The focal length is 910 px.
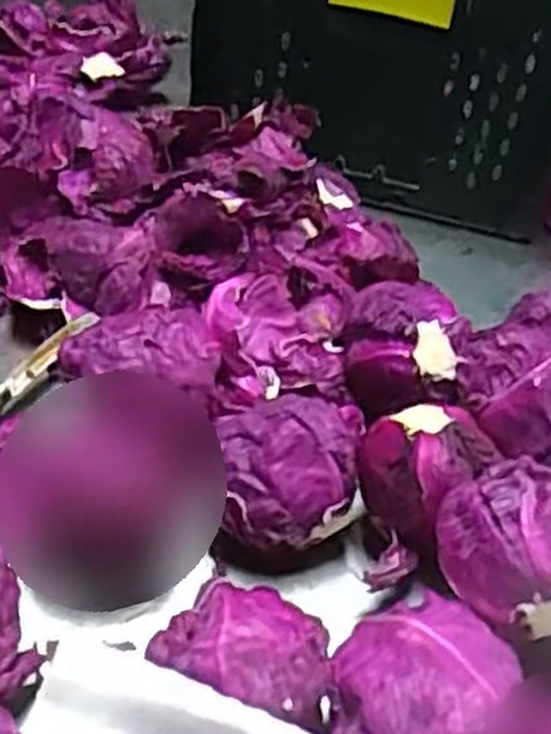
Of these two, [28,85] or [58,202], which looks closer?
[58,202]

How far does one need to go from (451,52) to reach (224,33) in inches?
9.45

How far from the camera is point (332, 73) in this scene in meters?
0.856

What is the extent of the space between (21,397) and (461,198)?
48.1cm

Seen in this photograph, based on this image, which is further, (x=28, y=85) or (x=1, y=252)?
(x=28, y=85)

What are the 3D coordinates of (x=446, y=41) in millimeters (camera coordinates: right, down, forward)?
(158, -301, 815)

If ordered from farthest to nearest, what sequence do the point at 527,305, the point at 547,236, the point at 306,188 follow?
the point at 547,236
the point at 306,188
the point at 527,305

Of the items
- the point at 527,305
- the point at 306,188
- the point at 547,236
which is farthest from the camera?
the point at 547,236

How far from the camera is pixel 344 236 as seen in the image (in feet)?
2.778

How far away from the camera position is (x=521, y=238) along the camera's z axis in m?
0.917

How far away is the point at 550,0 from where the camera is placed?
2.487 ft

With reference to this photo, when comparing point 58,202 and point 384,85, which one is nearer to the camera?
point 58,202

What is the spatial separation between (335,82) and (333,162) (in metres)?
0.085

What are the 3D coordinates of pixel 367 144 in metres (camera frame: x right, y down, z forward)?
(0.093, -0.224, 0.898)

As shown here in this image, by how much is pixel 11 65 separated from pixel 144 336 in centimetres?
58.3

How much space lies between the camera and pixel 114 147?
0.742 meters

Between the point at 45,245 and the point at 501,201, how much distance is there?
1.495ft

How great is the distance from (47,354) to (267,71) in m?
0.381

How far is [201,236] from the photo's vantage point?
0.685 m

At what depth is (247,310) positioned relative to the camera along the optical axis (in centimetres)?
68.7

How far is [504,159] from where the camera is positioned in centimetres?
87.2

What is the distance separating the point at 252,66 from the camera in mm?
916

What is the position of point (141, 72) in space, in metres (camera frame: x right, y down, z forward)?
(-0.153, -0.336, 1.020)
